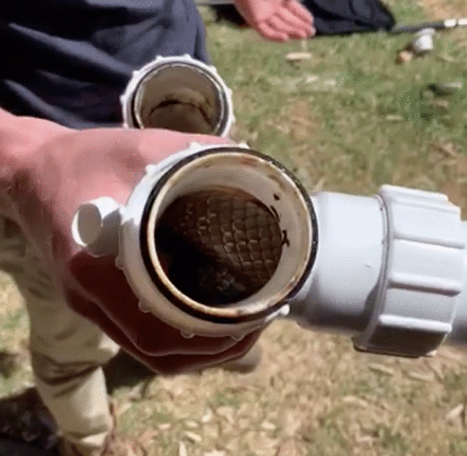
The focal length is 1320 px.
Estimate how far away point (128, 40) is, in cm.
90.6
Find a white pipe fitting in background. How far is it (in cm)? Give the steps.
Position in the image: (178, 98)
Edge pixels: (125, 91), (232, 103)
Size in pixels = √((232 − 125)² + (103 − 91)²) = 108 px
Actual size ≈ 7.4 cm
Depth = focal length × actual size ÷ size in pixels = 1320 × 7.4 ÷ 108 = 90.4 cm
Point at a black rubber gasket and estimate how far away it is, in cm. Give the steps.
Position in the image: (164, 288)
Edge pixels: (139, 241), (316, 238)
Size in pixels = √((316 − 139)² + (241 − 238)²) = 177 px
Actual size ≈ 8.0 cm
Depth = focal length × actual size ÷ size in pixels = 1320 × 8.0 ÷ 177 = 59.7 cm
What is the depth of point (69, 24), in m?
0.885
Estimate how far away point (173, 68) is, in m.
0.896
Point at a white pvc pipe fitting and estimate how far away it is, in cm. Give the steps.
Position in the image: (188, 183)
Edge pixels: (73, 231), (314, 237)
Size in pixels = √((314 − 73)² + (237 − 231)²) = 241 px
Actual size ≈ 11.1 cm
Depth = focal length × actual size ÷ size in pixels = 1320 × 11.1 ÷ 241 = 60.8 cm
